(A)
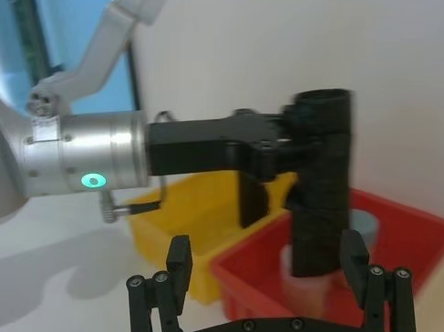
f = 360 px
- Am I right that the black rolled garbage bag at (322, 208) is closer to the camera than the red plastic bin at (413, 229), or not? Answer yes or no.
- Yes
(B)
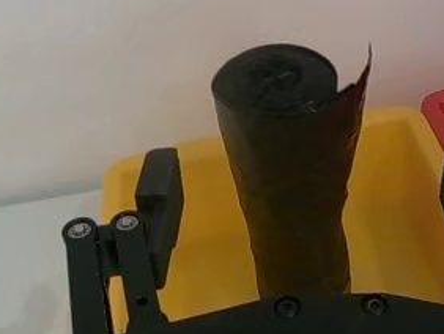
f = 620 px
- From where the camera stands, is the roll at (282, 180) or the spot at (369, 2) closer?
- The roll at (282, 180)
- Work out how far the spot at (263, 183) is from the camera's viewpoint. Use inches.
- 9.4 inches
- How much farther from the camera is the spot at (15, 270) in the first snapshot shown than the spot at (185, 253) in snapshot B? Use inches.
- 5.0 inches
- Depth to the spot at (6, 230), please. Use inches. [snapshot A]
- 23.8 inches
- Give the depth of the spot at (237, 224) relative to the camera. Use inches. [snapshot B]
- 15.5 inches
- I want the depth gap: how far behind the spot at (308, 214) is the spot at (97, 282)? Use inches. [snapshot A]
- 6.2 inches
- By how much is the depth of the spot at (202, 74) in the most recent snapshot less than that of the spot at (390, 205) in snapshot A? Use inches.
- 2.7 inches
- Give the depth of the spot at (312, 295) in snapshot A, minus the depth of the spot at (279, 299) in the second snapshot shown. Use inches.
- 9.3 inches
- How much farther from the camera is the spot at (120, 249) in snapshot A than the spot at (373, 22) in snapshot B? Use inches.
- 6.7 inches
